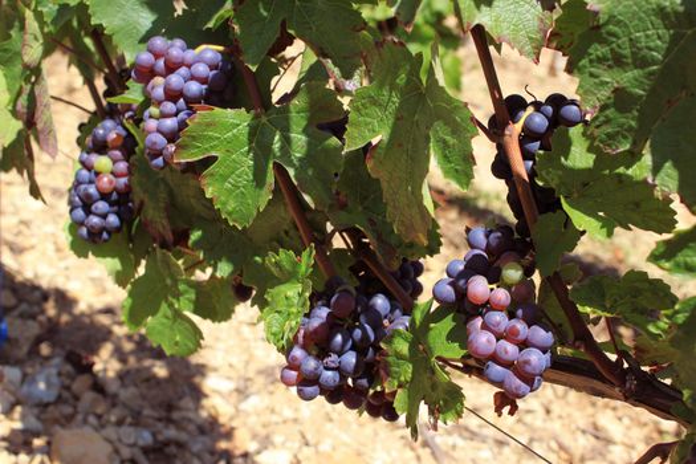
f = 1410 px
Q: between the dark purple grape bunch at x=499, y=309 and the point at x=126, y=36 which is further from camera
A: The point at x=126, y=36 lies farther out.
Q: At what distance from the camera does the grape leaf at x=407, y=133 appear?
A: 0.845 meters or so.
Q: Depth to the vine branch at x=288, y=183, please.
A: It's 0.952 meters away.
